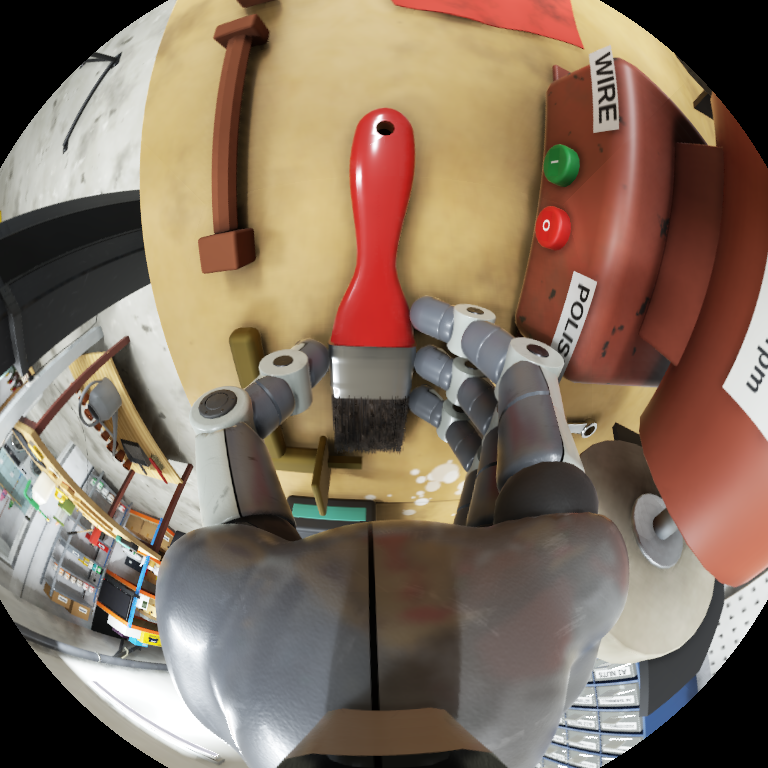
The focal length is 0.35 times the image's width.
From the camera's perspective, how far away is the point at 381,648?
0.02m

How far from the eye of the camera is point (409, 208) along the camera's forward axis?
0.12m

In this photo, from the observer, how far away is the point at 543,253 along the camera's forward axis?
10.8cm

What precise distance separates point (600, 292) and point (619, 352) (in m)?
0.03

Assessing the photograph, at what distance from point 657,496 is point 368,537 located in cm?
18.7

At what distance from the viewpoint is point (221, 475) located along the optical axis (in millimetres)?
67

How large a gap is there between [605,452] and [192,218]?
0.964 ft

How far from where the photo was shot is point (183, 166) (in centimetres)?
8.5

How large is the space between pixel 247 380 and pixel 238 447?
0.09 metres

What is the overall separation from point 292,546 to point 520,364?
0.274ft

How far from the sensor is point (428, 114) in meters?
0.08

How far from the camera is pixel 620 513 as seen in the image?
8.9cm

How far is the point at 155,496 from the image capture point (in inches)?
84.59

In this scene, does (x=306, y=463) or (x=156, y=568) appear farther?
(x=156, y=568)

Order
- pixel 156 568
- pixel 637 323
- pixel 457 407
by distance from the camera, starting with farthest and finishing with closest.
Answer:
pixel 156 568 > pixel 457 407 > pixel 637 323

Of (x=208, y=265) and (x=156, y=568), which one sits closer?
(x=208, y=265)

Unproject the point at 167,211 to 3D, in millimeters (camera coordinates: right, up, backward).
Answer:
(-133, 106, -99)

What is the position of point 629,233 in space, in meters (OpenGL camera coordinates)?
(0.094, 0.057, -0.058)

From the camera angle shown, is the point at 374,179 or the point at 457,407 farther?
the point at 457,407

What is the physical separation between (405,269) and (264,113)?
12.4cm

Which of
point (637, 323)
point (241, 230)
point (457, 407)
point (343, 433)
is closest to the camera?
point (637, 323)

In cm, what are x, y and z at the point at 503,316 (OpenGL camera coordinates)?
(7.6, 4.3, -15.3)

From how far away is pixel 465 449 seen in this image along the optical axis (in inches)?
5.31
